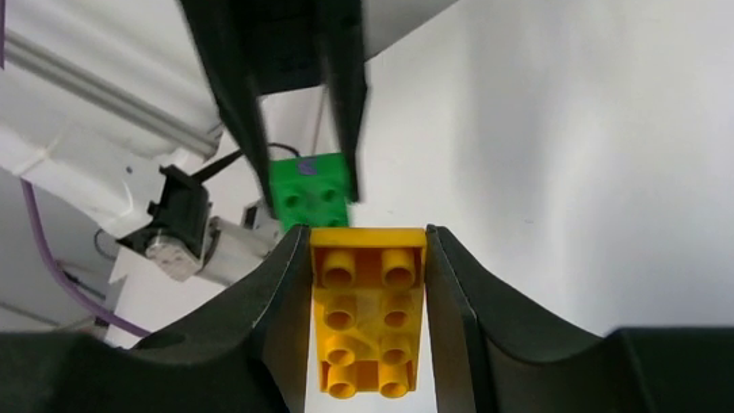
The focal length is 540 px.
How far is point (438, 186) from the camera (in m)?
0.46
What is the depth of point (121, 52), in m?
0.83
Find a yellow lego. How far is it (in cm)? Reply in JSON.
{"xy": [369, 271], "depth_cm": 14.2}
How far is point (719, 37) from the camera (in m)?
0.33
